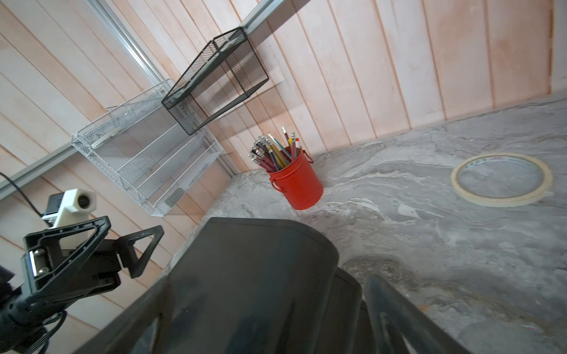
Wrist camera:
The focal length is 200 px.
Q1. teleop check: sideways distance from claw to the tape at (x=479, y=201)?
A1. 28 centimetres to the right

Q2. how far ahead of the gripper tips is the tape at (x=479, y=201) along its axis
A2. 17 centimetres

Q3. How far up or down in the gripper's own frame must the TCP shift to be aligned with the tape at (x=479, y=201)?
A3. 6 centimetres down

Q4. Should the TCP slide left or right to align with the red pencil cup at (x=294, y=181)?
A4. right

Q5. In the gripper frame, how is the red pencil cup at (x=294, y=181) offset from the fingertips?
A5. 5 centimetres to the right, 12 centimetres down, 32 centimetres forward

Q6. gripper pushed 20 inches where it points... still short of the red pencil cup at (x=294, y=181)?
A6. no

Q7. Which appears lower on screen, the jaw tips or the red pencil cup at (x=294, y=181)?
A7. the jaw tips

